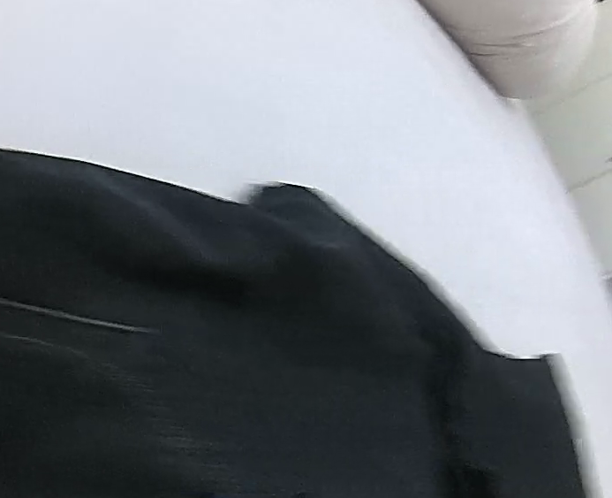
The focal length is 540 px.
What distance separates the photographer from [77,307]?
0.498 ft

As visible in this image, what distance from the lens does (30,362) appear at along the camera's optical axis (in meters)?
0.130

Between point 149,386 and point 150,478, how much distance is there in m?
0.029

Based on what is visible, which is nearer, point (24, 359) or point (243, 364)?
point (24, 359)

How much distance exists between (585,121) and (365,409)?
229.6cm

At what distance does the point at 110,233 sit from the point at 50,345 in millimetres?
41

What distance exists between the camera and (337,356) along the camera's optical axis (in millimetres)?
214

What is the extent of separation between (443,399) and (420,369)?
2.1 centimetres

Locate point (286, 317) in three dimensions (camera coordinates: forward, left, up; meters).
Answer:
(0.205, 0.007, -0.026)

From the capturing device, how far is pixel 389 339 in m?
0.234

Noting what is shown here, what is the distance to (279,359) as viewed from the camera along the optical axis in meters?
0.197

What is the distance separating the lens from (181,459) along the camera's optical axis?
150mm

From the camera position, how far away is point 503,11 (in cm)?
86.7

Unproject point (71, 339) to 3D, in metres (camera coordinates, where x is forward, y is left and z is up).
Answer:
(0.145, 0.067, -0.024)

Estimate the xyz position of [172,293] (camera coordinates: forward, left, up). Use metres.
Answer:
(0.177, 0.044, -0.014)

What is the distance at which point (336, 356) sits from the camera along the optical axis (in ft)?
0.700

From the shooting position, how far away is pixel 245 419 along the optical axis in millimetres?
176

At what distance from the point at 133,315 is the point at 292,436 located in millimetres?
71

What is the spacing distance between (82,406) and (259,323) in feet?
0.252
